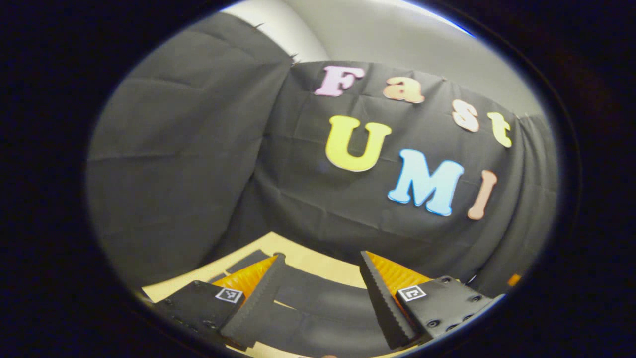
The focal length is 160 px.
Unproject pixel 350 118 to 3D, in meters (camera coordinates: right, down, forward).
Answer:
(0.172, -0.385, 0.782)

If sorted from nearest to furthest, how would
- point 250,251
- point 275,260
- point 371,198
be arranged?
1. point 275,260
2. point 250,251
3. point 371,198

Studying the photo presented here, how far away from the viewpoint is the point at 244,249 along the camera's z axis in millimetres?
566

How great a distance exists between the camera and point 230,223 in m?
1.060

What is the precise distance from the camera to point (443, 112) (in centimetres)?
52.9

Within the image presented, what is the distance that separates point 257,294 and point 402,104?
920 millimetres

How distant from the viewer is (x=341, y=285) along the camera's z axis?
1.596ft

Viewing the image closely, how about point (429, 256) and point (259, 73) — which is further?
point (259, 73)

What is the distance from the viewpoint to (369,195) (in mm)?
736

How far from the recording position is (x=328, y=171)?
838mm

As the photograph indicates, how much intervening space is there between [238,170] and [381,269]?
1.109 meters

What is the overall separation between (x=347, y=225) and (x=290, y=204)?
0.370 meters

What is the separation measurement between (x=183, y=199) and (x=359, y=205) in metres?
0.980

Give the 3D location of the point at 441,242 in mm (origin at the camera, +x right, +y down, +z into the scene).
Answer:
(627, 359, 554)

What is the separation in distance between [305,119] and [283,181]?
0.462 metres

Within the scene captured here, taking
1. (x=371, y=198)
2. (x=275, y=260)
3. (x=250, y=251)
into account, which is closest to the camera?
(x=275, y=260)

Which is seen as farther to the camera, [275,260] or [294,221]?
[294,221]

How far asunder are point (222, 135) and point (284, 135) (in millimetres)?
414

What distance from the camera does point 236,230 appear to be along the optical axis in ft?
3.752

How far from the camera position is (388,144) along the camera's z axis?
0.694 metres

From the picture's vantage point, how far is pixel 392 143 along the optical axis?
2.251 feet

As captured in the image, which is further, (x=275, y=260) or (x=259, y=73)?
(x=259, y=73)

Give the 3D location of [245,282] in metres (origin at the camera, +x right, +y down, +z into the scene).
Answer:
(-0.055, 0.088, 0.086)
